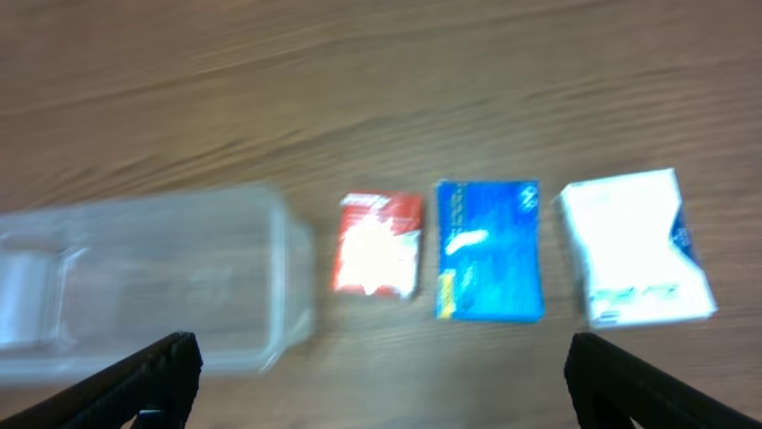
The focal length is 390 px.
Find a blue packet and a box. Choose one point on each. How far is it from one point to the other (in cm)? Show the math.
Blue packet: pixel (491, 290), depth ≈ 30.6 cm
Box: pixel (638, 273), depth ≈ 28.2 cm
Gap in the image plane ≈ 10.3 cm
Depth gap = 30.6 - 28.2 = 2.4 cm
Distance = √(gap in the image plane² + depth gap²) = √(10.3² + 2.4²) = 10.6 cm
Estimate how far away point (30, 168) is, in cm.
46.8
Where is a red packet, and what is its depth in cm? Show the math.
Position in the image: (379, 231)
Edges: (373, 294), (383, 192)
Apparent span = √((383 - 373)² + (294 - 192)²) = 102 px
True span ≈ 8.9 cm
Distance from the camera = focal length · true span / apparent span = 390 · 8.9 / 102 = 34.0 cm
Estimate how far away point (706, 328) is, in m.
0.298
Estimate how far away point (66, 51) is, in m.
0.502
